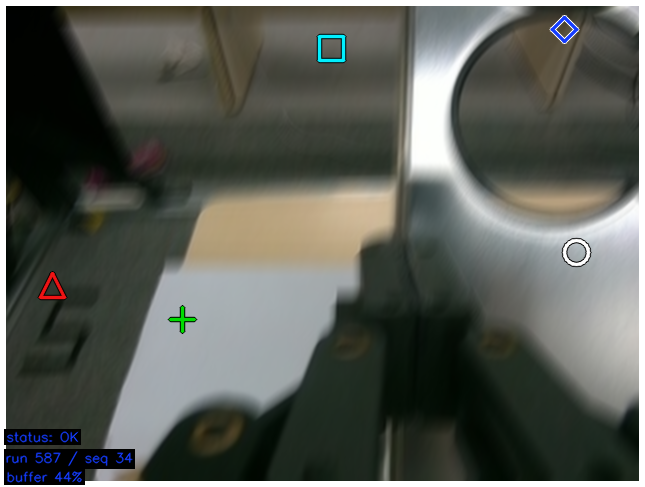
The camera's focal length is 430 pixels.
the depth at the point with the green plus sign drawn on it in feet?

1.0 ft

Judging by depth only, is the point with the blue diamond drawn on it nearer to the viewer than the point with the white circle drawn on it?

no

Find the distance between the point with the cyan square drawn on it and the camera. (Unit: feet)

6.3 ft

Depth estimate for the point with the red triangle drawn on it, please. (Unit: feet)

3.8 ft

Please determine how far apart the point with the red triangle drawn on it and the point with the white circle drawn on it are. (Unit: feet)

4.3 ft

